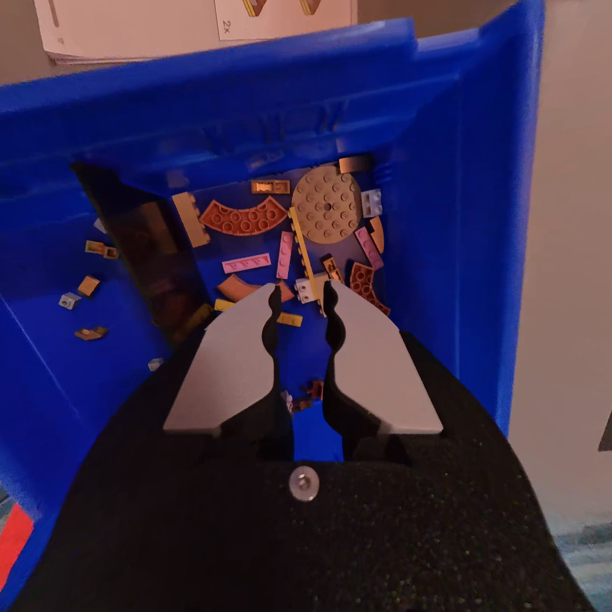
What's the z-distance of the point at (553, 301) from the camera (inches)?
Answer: ~8.4 inches
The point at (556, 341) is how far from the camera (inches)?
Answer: ~8.9 inches
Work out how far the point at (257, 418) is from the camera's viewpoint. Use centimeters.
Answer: ~6.9 centimeters
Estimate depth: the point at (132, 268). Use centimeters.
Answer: ~10.4 centimeters
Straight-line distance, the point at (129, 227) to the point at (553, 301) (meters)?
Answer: ~0.302 meters
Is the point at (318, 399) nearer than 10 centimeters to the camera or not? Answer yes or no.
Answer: no
